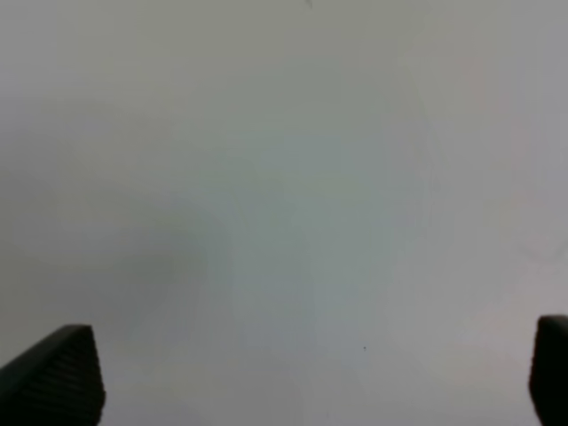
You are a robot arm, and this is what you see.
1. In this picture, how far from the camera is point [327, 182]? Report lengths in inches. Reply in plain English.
The range from the camera to point [327, 182] is 13.8 inches.
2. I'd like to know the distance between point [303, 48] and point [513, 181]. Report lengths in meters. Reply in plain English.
From point [303, 48] to point [513, 181] it is 0.171 meters.
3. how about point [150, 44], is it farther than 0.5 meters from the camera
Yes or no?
No.
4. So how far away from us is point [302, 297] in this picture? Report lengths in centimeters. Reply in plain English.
From the lens, point [302, 297] is about 31.9 centimeters away.
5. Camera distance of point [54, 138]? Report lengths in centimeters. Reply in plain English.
The distance between the lens and point [54, 138] is 36.0 centimeters.
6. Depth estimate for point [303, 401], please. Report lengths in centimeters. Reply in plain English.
Point [303, 401] is at a depth of 29.9 centimeters.
